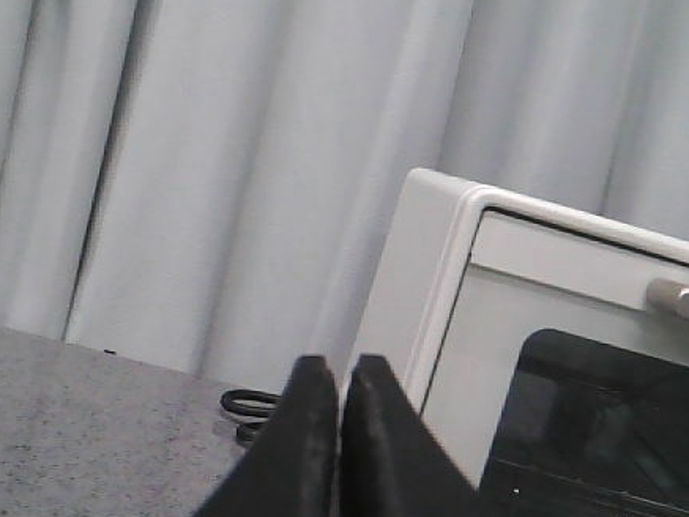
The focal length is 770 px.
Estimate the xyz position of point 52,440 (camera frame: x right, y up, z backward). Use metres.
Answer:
(-0.167, -0.103, -0.460)

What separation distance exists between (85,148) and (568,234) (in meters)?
0.399

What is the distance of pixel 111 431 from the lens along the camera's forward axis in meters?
0.492

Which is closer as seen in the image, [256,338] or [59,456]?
[59,456]

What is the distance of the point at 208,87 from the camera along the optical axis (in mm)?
591

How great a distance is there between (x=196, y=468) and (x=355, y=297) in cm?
20.1

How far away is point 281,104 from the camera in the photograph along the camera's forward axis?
0.610 m

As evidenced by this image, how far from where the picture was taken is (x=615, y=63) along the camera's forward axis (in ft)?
2.088

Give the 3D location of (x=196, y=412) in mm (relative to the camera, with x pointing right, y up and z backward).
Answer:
(-103, -106, -552)

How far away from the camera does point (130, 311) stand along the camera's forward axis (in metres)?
0.615

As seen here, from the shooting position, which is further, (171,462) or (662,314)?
(171,462)

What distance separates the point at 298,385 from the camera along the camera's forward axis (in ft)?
0.333

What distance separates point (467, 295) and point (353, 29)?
339 millimetres

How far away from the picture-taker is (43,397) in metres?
0.510

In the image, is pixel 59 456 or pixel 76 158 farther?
pixel 76 158

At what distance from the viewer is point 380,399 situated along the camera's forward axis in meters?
0.098

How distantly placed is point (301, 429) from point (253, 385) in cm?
55.9
